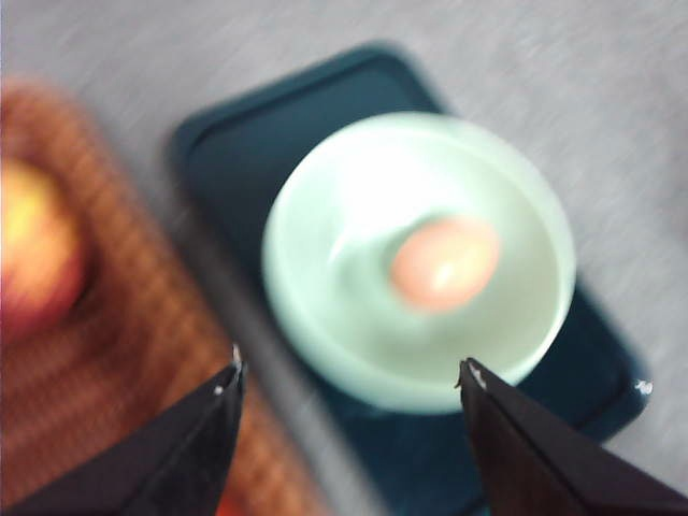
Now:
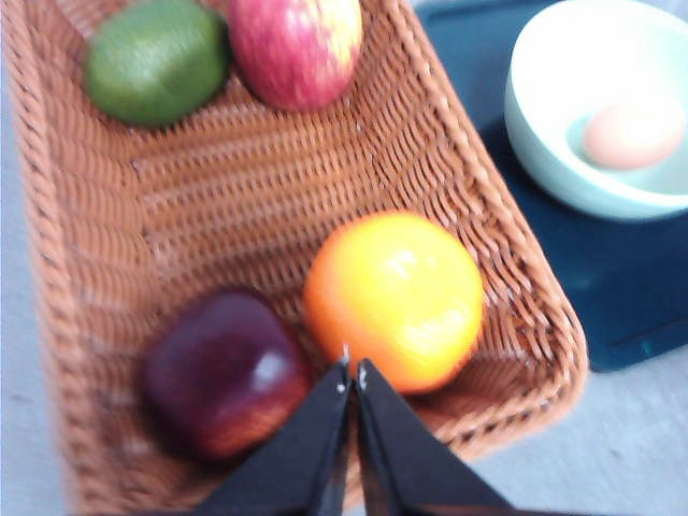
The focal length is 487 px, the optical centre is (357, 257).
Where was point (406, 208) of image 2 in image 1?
hidden
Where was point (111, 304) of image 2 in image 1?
out of view
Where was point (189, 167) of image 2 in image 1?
out of view
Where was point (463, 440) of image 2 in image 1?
out of view
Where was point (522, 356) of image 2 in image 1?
out of view
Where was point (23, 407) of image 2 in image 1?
out of view
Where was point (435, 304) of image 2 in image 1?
out of view
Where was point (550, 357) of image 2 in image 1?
out of view
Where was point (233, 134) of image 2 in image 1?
out of view
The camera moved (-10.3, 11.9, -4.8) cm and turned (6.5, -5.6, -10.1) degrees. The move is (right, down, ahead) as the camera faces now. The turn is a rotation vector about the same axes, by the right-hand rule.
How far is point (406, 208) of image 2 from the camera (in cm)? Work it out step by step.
Same point in image 1: hidden, so can't triangulate
Depth by eye: about 26.8 cm
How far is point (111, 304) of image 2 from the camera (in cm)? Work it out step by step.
Same point in image 1: out of view, so can't triangulate
Depth by eye: about 20.3 cm
